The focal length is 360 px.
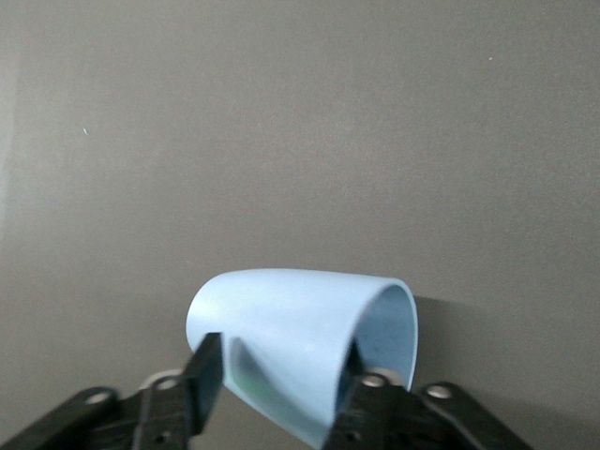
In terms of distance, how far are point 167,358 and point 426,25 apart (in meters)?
0.280

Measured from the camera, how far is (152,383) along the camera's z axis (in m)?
0.117

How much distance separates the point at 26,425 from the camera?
355mm

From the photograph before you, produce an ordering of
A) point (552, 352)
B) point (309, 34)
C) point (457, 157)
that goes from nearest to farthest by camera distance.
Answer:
point (552, 352), point (457, 157), point (309, 34)

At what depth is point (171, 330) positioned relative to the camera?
0.273m

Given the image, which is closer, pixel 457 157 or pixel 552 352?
pixel 552 352

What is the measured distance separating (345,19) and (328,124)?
2.55 inches

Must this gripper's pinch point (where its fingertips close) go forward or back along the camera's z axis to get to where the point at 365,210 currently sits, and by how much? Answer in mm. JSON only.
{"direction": "forward", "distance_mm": 43}

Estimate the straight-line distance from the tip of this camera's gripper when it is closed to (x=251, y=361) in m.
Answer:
0.024

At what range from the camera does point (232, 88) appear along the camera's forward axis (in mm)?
259

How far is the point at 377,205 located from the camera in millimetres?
204

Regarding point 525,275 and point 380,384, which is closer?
point 380,384

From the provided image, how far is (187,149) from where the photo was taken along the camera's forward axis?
0.903 ft

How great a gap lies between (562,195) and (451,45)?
0.094m

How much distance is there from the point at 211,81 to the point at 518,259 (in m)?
0.232

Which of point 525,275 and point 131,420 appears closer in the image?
point 131,420

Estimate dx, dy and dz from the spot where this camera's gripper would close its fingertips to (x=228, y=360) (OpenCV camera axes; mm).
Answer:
(-21, -7, -11)

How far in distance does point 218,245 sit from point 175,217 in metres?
0.048

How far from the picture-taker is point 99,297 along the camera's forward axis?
315 millimetres

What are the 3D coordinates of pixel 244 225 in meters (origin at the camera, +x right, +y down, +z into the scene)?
(-0.040, -0.002, 0.246)

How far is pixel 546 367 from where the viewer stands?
0.534 feet

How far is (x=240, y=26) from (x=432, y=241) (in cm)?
20.1

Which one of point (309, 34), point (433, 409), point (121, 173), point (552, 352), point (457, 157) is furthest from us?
point (121, 173)

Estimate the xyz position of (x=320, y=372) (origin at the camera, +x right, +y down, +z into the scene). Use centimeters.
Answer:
(0.6, 5.0, 12.6)

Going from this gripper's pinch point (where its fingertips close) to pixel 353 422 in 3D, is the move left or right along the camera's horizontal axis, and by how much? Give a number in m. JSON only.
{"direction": "right", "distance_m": 0.023}

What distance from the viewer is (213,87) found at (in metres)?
0.267

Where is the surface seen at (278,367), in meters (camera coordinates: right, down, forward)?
(-0.009, 0.052, 0.136)
